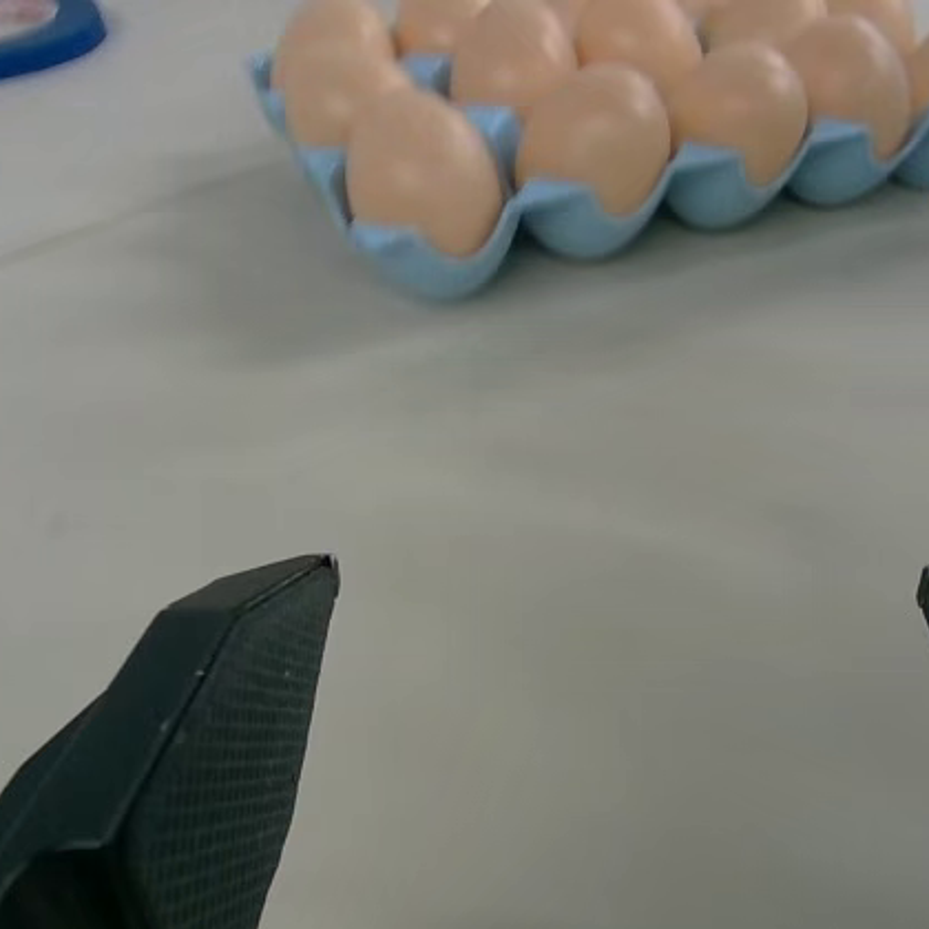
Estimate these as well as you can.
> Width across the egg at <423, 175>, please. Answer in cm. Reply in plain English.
A grasp on the egg at <423, 175> requires a jaw opening of about 4.1 cm.
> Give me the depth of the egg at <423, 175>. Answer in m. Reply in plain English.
From the lens, the egg at <423, 175> is about 0.212 m away.
